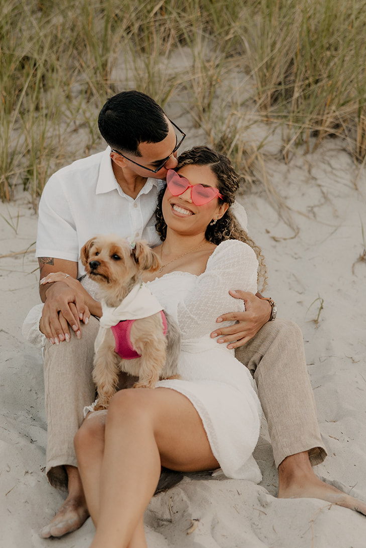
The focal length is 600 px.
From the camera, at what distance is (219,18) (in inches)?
240

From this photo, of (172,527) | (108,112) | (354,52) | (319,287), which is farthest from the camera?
(354,52)

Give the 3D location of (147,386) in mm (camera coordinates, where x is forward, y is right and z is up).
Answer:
(2559, -150, -478)

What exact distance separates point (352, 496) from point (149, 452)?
1027mm

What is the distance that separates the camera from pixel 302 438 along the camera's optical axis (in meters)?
2.81

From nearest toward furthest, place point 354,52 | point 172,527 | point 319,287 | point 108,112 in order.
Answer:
point 172,527, point 108,112, point 319,287, point 354,52

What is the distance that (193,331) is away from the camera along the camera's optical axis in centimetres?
284

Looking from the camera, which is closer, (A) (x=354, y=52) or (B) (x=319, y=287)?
(B) (x=319, y=287)

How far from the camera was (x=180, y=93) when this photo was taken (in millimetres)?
5756

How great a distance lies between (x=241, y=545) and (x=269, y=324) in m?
1.10

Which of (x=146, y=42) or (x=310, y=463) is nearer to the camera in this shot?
(x=310, y=463)

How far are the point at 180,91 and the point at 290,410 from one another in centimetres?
378

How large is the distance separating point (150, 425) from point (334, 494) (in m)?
0.91

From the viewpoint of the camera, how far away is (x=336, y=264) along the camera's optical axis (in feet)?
16.0

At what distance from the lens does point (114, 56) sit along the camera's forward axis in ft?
18.7

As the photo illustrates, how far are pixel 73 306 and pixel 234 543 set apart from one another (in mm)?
1275

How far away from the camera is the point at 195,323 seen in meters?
2.83

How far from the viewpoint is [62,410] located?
2.69 metres

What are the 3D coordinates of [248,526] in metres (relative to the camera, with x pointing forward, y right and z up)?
(2.52, 0.27, -1.05)

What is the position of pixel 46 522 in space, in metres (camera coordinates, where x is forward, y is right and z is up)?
(2.49, -0.57, -1.03)

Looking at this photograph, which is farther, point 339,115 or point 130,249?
point 339,115

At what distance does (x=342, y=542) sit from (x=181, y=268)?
1.48m

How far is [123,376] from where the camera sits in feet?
9.36
